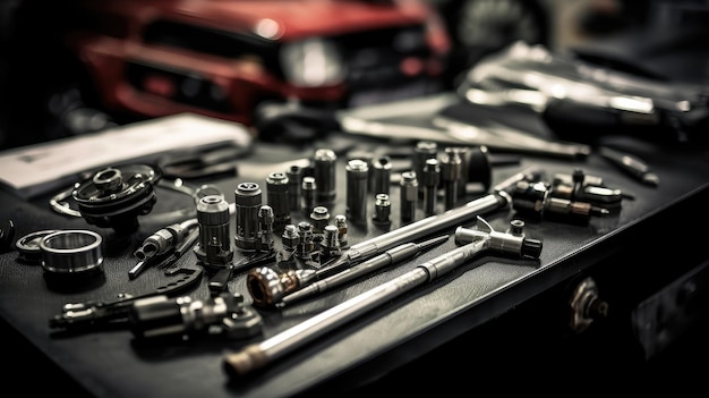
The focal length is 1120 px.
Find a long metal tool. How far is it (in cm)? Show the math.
Position in the image: (379, 296)
Edge pixels: (223, 369), (520, 233)
Size in pixels = sqrt((520 - 223)**2 + (369 - 233)**2) = 327 px
True size ~ 31.0 cm
Depth = focal length * true size / size in pixels = 1120 * 31.0 / 327 = 106.2 cm
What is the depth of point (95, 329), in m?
1.033
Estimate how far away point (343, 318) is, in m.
1.039
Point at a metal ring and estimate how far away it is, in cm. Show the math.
Position in the image: (71, 252)
Edge pixels: (42, 253), (101, 251)
Size in pixels = sqrt((101 - 42)**2 + (253 - 251)**2) = 59 px
True size ~ 5.9 cm
Depth = focal length * true size / size in pixels = 1120 * 5.9 / 59 = 112.0 cm
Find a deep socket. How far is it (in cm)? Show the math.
Position in the image: (357, 189)
Edge pixels: (357, 159), (357, 222)
Size in pixels = 222 - 159 = 63 px
True size ~ 7.2 cm
Depth = focal length * true size / size in pixels = 1120 * 7.2 / 63 = 128.0 cm
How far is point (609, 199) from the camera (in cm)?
129.9
